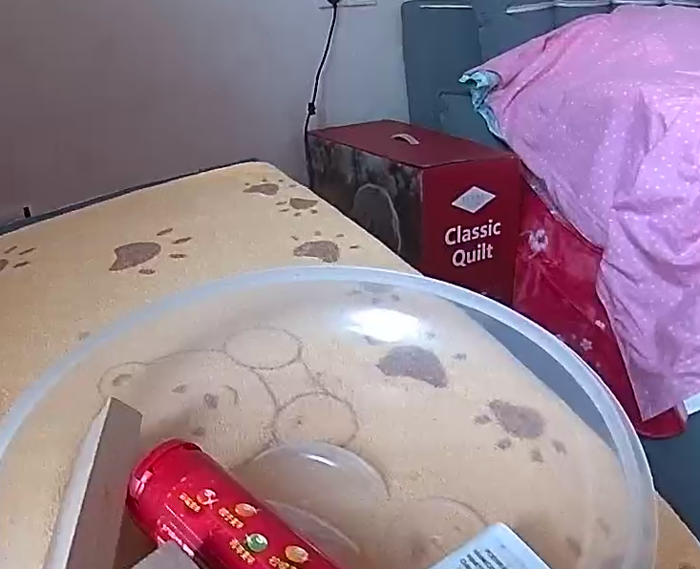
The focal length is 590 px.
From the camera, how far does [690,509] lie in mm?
948

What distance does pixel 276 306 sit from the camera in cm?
28.4

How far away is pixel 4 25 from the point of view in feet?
3.965

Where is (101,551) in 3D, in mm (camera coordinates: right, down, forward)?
(-70, 73, 142)

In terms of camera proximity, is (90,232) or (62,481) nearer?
(62,481)

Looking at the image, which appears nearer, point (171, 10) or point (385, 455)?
point (385, 455)

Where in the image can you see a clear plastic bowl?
[594, 421]

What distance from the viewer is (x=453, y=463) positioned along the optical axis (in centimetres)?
21.1

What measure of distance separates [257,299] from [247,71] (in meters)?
1.391

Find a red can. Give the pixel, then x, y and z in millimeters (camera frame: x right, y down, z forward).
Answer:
(245, 550), at (-27, 69, 141)

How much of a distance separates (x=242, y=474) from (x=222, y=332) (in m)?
0.099

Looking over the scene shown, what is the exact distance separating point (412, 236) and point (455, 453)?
107.1cm

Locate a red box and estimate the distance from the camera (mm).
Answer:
[436,210], 1228 mm

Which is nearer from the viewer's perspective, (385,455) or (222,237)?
(385,455)

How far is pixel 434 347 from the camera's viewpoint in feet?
0.903

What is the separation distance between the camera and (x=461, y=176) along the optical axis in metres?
1.238

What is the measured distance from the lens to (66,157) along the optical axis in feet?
4.613

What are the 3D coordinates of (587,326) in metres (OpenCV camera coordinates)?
(0.505, 0.063, 1.187)

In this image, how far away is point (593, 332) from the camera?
1171mm

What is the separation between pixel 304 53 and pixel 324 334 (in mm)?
1442

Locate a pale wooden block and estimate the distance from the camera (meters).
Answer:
(94, 522), 0.148 meters
